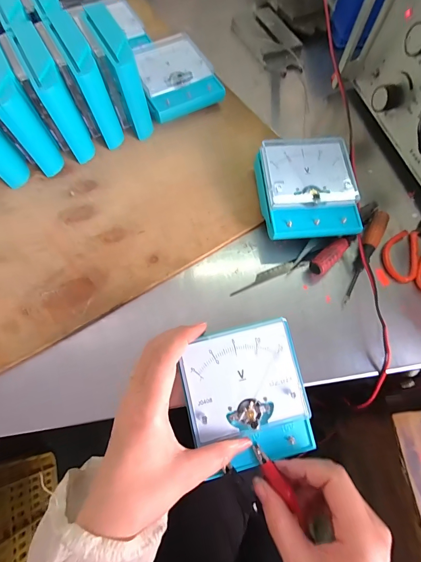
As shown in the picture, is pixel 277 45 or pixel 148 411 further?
pixel 277 45

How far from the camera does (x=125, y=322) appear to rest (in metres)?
0.307

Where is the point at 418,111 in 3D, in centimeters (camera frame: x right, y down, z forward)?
(25.6, -20.9, 37.6)

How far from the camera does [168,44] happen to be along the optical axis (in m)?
0.421

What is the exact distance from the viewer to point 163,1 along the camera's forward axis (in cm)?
55.8

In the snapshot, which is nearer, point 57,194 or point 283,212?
point 283,212

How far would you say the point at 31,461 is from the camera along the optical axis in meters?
0.814

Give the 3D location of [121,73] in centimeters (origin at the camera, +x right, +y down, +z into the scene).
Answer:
(-9.5, -22.1, 32.3)

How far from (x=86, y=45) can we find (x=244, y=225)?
0.839ft

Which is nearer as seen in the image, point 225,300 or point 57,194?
point 225,300

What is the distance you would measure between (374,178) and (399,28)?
0.180 meters

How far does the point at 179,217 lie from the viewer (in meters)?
0.356

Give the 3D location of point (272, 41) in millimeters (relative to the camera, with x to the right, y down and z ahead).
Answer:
(100, -386, 489)

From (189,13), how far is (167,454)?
0.692m

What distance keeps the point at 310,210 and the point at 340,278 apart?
0.276ft

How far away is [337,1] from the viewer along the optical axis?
1.632 ft

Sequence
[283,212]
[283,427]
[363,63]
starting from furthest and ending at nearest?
[363,63]
[283,212]
[283,427]

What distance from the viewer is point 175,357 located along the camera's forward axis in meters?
0.237

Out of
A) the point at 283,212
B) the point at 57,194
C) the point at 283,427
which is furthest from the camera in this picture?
the point at 57,194

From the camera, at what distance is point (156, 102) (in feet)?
1.282

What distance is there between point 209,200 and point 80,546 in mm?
321

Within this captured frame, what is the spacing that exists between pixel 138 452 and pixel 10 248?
255mm

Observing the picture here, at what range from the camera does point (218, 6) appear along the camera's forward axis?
0.545 metres
